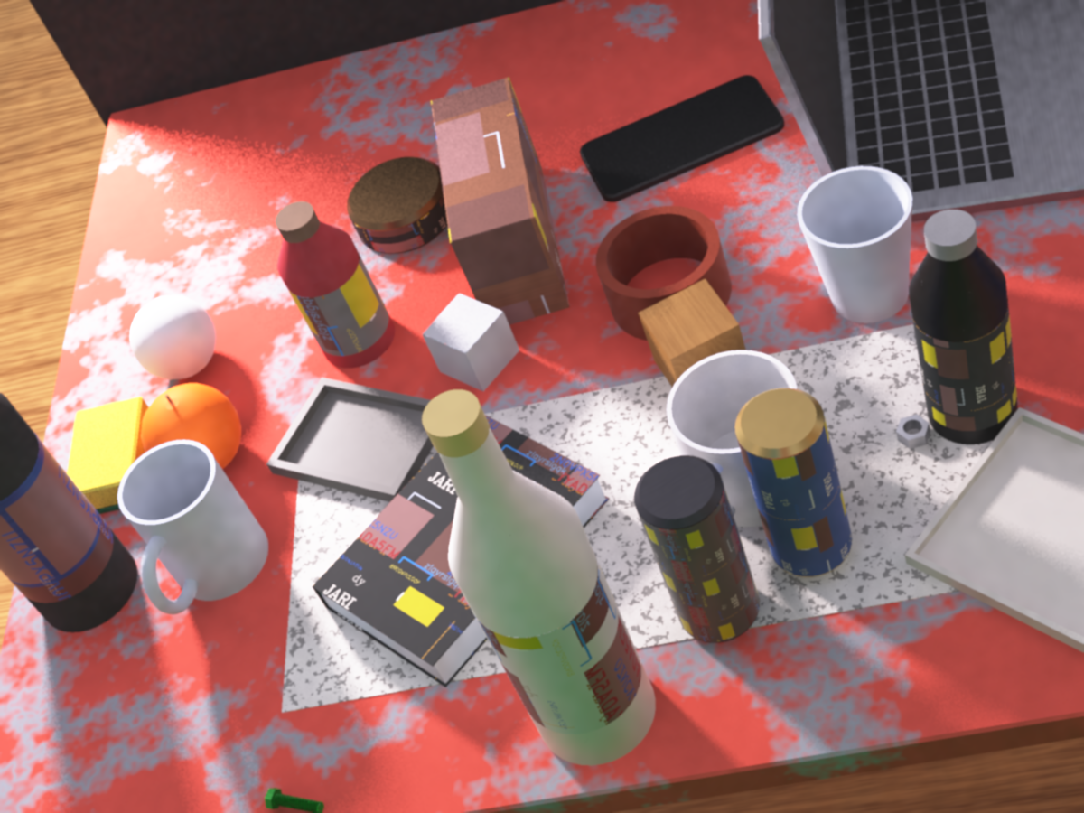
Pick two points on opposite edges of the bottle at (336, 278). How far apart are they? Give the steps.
Physical size: about 5.8 cm
Endpoints: (294, 301), (364, 264)
Size in the image = sqrt((364 - 294)^2 + (301 - 264)^2) = 79 px
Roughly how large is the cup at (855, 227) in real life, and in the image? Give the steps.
Physical size: about 10.8 cm
Endpoints: (855, 167), (855, 321)
Size in the image = 321 - 167 = 154 px
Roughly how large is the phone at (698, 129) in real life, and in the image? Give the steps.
Physical size: about 15.8 cm
Endpoints: (591, 176), (770, 99)
Size in the image = sqrt((770 - 591)^2 + (176 - 99)^2) = 195 px
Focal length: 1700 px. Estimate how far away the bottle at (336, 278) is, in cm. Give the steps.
Depth = focal length * physical size / size in the image = 1700 * 5.8 / 79 = 124.8 cm
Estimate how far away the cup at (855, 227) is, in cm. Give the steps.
Depth = focal length * physical size / size in the image = 1700 * 10.8 / 154 = 119.2 cm
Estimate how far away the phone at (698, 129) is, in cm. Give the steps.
Depth = focal length * physical size / size in the image = 1700 * 15.8 / 195 = 137.7 cm
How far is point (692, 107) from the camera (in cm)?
139.1
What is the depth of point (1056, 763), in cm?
168.1
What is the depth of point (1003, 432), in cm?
110.2
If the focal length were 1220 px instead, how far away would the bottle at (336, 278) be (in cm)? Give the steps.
Depth = focal length * physical size / size in the image = 1220 * 5.8 / 79 = 89.6 cm
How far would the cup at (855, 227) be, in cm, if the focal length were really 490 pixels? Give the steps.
Depth = focal length * physical size / size in the image = 490 * 10.8 / 154 = 34.4 cm
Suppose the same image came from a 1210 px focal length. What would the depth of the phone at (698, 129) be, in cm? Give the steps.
Depth = focal length * physical size / size in the image = 1210 * 15.8 / 195 = 98.0 cm
